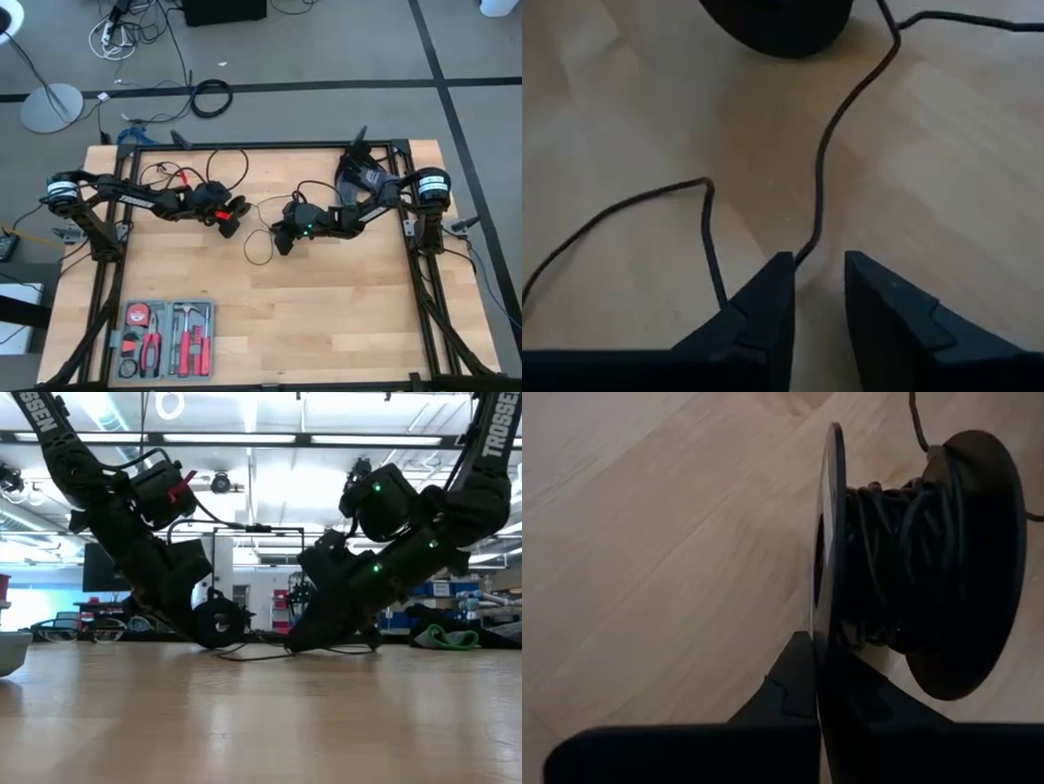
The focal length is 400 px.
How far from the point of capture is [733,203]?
14.2cm

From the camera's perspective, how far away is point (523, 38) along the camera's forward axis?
295 millimetres

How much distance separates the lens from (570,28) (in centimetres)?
27.3

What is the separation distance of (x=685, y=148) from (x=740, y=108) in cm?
2.8

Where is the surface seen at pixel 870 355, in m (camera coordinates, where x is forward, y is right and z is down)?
(0.082, 0.018, 0.033)

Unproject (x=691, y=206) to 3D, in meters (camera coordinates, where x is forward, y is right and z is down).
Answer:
(0.148, -0.034, 0.004)

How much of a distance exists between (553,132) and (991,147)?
20.8 centimetres

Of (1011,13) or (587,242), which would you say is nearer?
(1011,13)

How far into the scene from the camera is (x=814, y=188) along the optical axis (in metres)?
0.13

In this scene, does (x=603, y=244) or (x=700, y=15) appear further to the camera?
(x=700, y=15)

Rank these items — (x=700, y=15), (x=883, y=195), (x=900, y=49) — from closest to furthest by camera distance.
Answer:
(x=883, y=195) → (x=900, y=49) → (x=700, y=15)

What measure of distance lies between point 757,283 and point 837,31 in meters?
0.10

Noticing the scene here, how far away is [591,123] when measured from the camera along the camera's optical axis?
0.20m

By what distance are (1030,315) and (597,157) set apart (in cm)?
17.8

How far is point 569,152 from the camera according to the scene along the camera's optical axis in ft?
0.64

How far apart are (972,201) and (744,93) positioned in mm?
101

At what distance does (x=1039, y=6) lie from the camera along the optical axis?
0.14 metres

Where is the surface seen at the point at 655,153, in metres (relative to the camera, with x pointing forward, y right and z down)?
(0.171, -0.055, -0.018)

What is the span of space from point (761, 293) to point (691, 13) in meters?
0.19

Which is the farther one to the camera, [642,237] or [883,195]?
[642,237]

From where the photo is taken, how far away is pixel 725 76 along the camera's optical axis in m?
0.18

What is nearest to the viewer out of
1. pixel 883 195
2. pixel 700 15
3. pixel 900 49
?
pixel 883 195

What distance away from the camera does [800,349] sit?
107mm
